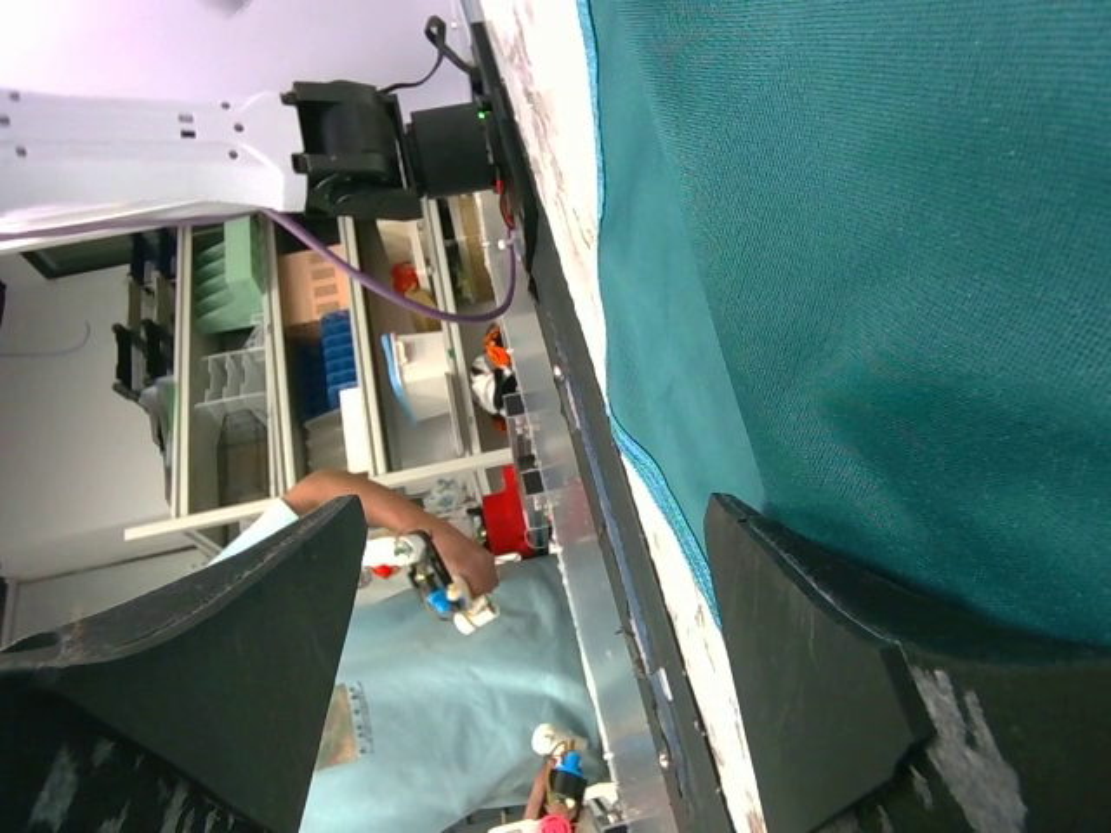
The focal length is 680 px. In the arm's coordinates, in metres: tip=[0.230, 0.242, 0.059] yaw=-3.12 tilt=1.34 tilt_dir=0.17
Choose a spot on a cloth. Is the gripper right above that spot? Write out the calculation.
Cloth: at (858, 207)
Where the gripper would land: (750, 460)
Error right in the image ≈ 0.000 m
Error up in the image ≈ 0.073 m
Image right, in the arm's axes = (cos(yaw), sin(yaw)) = (cos(-3.12), sin(-3.12)) = (-1.000, -0.022)
Image up, in the arm's axes = (-sin(yaw), cos(yaw)) = (0.022, -1.000)
Move = error right * image right + error up * image up = 0.000 * (-1.000, -0.022) + 0.073 * (0.022, -1.000) = (0.002, -0.073) m
New position = tip + move = (0.230, 0.242) + (0.002, -0.073) = (0.232, 0.169) m
Distance to move = sqrt(0.002^2 + (-0.073)^2) = 0.073 m
Lined up (within 0.02 m)? 0.073 >= 0.02, so no
